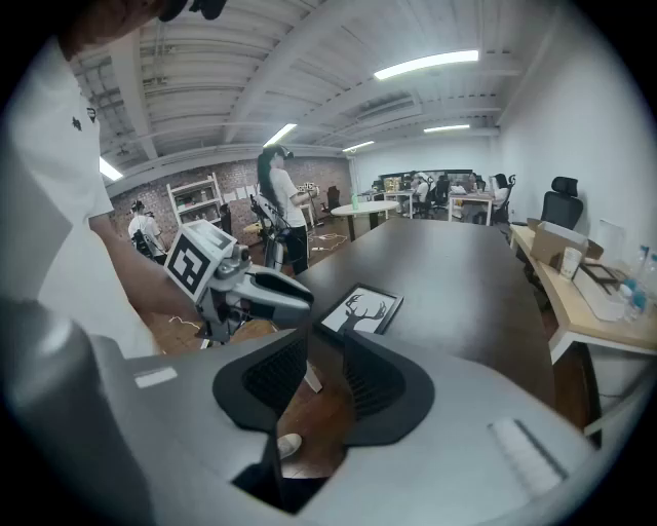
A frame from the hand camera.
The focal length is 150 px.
- the spot at (x=402, y=186) camera range: 3.6 meters
- the spot at (x=318, y=230) compared to the spot at (x=321, y=183), nearer: The spot at (x=318, y=230)
- distance camera to the spot at (x=448, y=175): 3.4 meters
